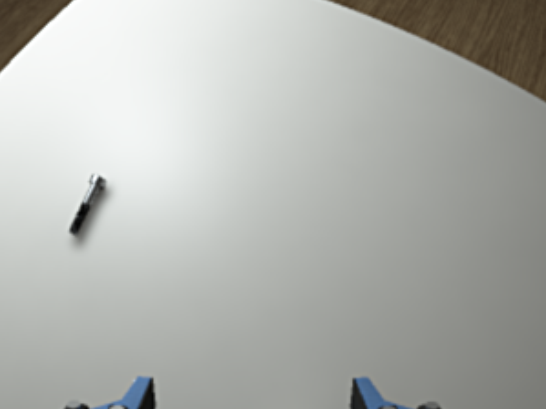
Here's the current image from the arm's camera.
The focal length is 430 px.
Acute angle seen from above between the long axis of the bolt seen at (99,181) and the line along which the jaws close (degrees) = 71
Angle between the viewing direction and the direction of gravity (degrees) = 24
